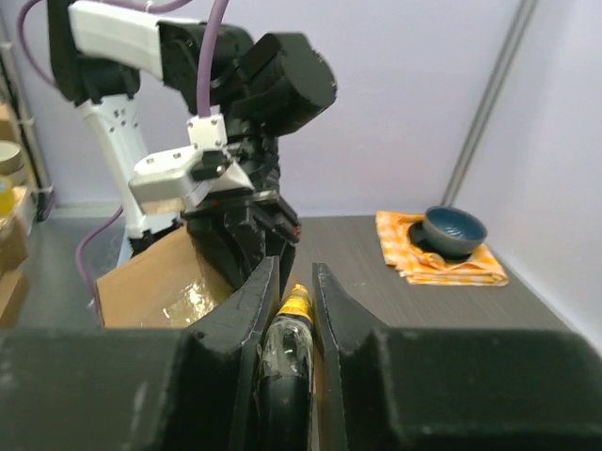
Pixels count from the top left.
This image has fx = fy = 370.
Q1. How far does point (525,239) lie from the point of view of this shot?
(A) 82.6 centimeters
(B) 350.3 centimeters
(C) 170.1 centimeters
A1. (A) 82.6 centimeters

Q2. Is point (137,249) set back farther from the camera than point (403,249)?
(A) Yes
(B) No
A2. (B) No

Q3. Compute the norm of the vector from point (444,107) to point (525,239).
(A) 36.3 centimeters
(B) 364.1 centimeters
(C) 168.8 centimeters
(D) 78.3 centimeters
A3. (A) 36.3 centimeters

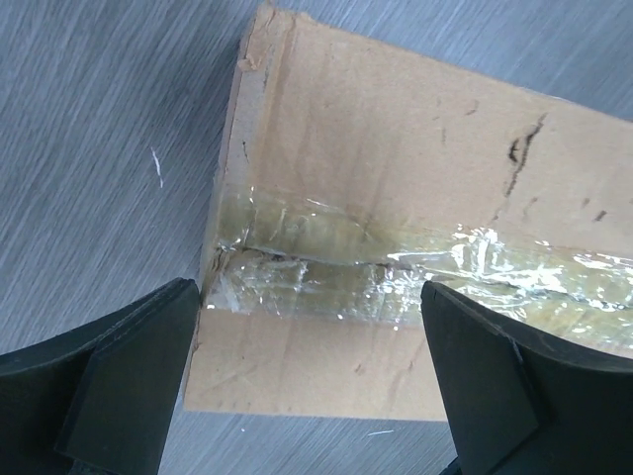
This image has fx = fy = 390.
Q4. How far does point (479,350) lie from the point of view of this shot?
(A) 6.5 centimeters
(B) 4.3 centimeters
(C) 2.8 centimeters
(D) 9.9 centimeters
A4. (D) 9.9 centimeters

Q5. Is point (184,39) set back farther from the camera than point (238,202)?
(A) Yes
(B) No
A5. (A) Yes

Q6. Compute the norm of the vector from point (479,350) to point (344,87).
(A) 8.9 centimeters
(B) 4.7 centimeters
(C) 17.2 centimeters
(D) 33.1 centimeters
A6. (A) 8.9 centimeters

